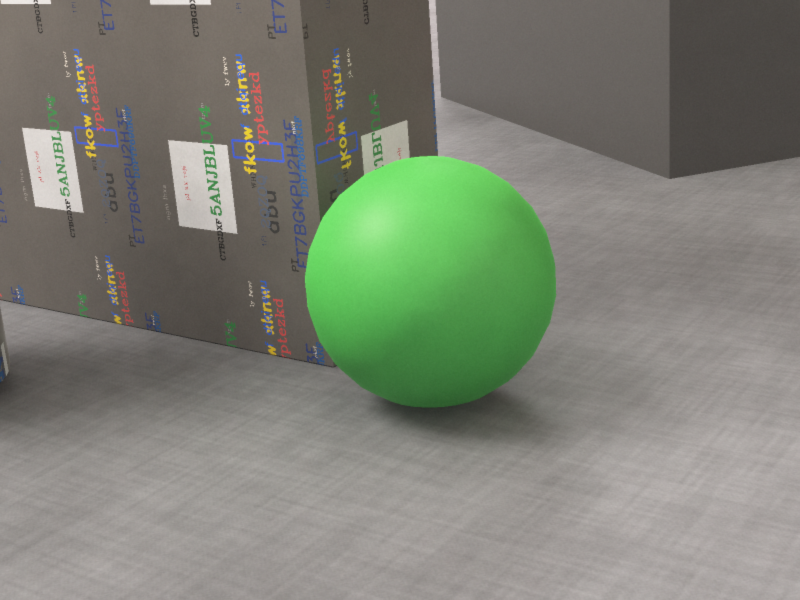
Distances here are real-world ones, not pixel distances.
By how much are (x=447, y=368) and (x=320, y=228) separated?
0.166ft

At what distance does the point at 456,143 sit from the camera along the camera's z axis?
0.660m

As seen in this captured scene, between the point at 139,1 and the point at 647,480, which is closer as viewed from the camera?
the point at 647,480

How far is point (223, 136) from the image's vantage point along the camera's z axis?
1.220ft

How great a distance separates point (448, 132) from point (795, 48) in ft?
0.639

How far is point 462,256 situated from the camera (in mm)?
308

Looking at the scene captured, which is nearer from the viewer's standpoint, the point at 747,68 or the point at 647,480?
the point at 647,480

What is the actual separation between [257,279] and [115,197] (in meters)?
0.061

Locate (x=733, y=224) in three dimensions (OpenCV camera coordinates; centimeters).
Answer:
(12.8, -2.9, 48.7)

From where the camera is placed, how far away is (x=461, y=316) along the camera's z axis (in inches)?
12.14

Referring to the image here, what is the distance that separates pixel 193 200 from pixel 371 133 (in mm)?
59

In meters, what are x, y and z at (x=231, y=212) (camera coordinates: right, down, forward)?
(-0.050, -0.026, 0.380)

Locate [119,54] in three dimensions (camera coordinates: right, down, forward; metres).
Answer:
(-0.085, -0.075, 0.386)

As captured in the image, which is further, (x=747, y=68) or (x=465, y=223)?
(x=747, y=68)

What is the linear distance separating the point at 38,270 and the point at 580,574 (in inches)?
9.94

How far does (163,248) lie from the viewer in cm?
40.2

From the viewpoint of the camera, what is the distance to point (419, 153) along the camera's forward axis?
1.304 ft

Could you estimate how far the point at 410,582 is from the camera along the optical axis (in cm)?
26.2

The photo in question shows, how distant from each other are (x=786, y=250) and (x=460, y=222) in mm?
188

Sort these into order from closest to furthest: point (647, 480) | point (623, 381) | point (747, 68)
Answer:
point (647, 480), point (623, 381), point (747, 68)

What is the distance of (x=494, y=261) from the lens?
0.310 meters

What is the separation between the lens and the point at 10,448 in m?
0.338

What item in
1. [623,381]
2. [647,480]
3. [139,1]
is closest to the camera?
[647,480]
